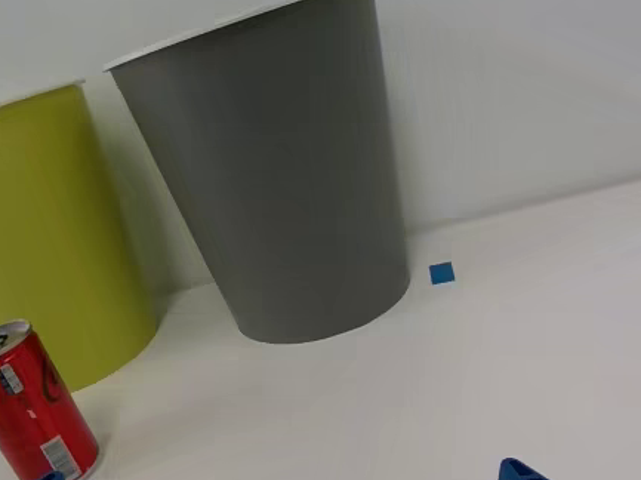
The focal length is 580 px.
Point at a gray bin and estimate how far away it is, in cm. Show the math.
Position in the image: (282, 156)
Edges: (238, 20), (340, 333)
Apparent size = sqrt((340 - 238)^2 + (333 - 20)^2) = 329 px
Real size: about 22.9 cm
Distance = focal length * real size / apparent size = 580 * 22.9 / 329 = 40.4 cm
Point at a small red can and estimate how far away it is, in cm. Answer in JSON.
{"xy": [11, 380], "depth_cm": 33.3}
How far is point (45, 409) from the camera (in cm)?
34.9
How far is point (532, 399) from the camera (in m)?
0.32
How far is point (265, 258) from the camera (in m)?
0.42
